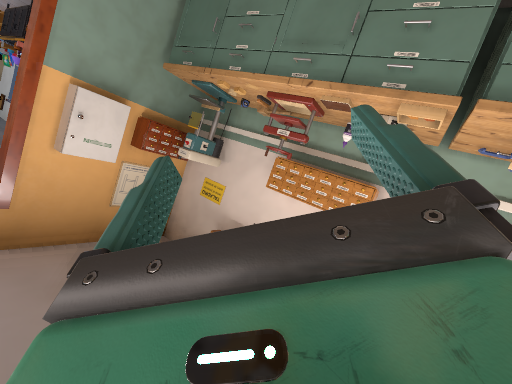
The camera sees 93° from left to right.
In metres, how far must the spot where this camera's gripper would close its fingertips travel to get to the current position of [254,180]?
2.081

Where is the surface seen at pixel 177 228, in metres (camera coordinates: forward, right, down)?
(2.702, -0.873, 0.406)

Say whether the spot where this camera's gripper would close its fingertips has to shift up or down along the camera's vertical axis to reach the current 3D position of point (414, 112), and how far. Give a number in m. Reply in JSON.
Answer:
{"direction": "up", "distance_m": 0.325}

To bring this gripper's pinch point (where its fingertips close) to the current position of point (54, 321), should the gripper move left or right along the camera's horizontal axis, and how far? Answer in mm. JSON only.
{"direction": "left", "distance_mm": 55}

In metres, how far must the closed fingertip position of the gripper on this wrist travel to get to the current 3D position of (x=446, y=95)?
1.205

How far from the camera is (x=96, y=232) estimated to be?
2163mm

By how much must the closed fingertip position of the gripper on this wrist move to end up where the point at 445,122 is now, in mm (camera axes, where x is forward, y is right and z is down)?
(1000, 895, -301)

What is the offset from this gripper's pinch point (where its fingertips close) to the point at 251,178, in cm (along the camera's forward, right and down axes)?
(209.8, -4.3, -9.7)

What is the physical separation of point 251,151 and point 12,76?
800.9 centimetres

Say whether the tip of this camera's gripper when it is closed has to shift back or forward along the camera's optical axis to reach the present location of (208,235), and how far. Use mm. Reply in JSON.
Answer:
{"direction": "back", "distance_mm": 80}

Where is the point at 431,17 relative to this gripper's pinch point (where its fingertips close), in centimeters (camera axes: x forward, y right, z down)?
(91.2, 76.6, -73.5)

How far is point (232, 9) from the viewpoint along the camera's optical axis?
1673 mm

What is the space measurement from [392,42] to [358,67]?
0.168m

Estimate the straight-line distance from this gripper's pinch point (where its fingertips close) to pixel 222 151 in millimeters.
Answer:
2361

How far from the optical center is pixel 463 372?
3.5cm

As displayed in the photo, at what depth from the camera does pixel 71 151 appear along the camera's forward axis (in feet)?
5.486

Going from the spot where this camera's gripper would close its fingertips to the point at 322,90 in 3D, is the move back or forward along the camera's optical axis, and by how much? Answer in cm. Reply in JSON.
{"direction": "forward", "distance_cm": 113.8}

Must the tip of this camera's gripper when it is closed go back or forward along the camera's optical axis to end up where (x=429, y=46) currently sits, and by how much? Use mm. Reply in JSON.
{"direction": "forward", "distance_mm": 907}

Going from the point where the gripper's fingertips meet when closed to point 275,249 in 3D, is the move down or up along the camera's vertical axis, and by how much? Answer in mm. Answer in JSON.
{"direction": "down", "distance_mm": 42}

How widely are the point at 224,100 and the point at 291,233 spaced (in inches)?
90.24
